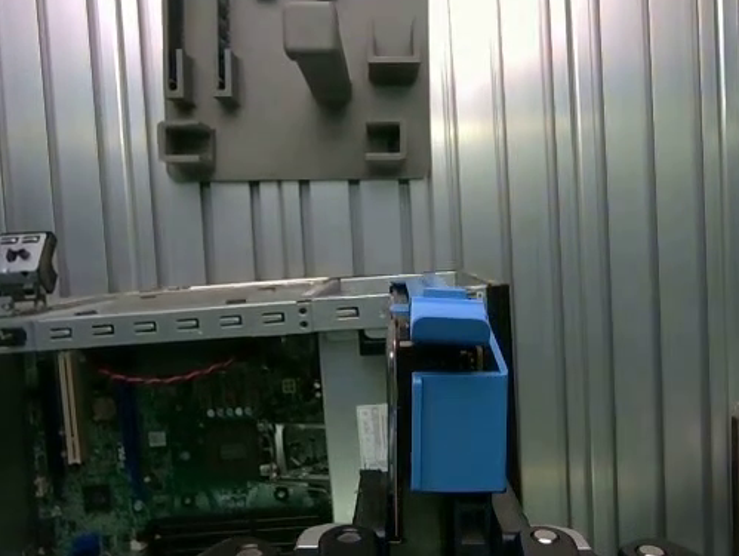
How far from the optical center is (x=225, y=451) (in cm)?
46.4

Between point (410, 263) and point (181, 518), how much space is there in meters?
0.271

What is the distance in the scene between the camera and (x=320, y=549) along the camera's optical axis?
0.108 m

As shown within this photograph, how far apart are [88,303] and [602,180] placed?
0.393 m

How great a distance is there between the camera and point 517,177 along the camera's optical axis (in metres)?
0.464

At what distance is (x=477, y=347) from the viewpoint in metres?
0.122

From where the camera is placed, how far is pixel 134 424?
467mm

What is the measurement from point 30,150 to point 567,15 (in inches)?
17.48

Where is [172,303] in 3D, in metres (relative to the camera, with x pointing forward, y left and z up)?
(0.344, 0.113, -0.014)

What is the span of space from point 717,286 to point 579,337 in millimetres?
120

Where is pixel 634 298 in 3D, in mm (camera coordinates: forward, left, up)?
(465, -216, -17)

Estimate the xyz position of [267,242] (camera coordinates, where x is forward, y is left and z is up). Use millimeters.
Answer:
(475, 81, 29)

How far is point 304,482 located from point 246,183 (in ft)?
0.788

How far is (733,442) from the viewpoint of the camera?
465 mm

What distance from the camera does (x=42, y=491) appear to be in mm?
470

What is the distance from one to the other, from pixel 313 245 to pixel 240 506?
0.213 m

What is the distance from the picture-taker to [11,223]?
483 millimetres

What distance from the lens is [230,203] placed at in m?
0.474
